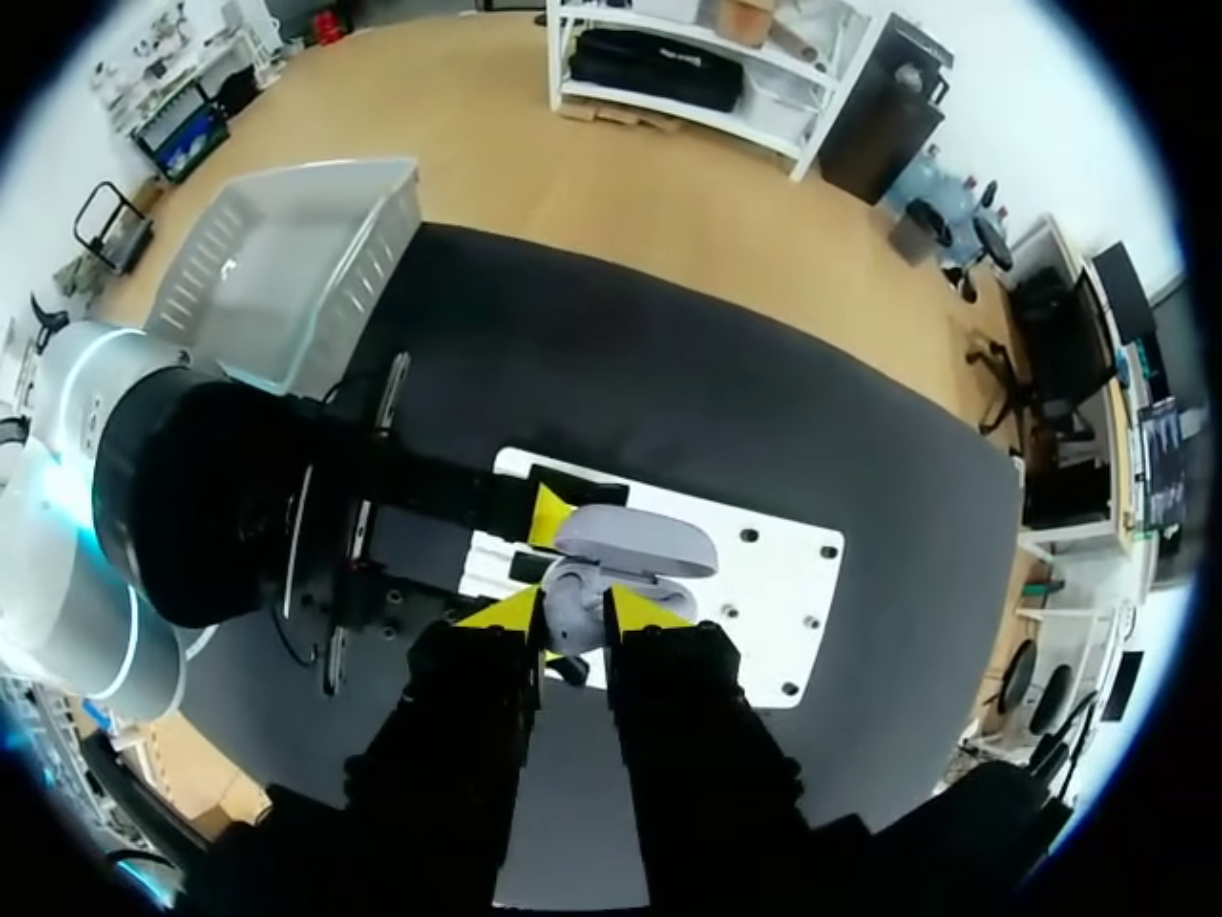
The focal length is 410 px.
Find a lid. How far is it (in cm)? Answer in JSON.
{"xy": [638, 543], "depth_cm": 10.9}
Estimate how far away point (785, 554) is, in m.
0.29
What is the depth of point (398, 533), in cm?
28.4
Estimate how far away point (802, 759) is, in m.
0.26
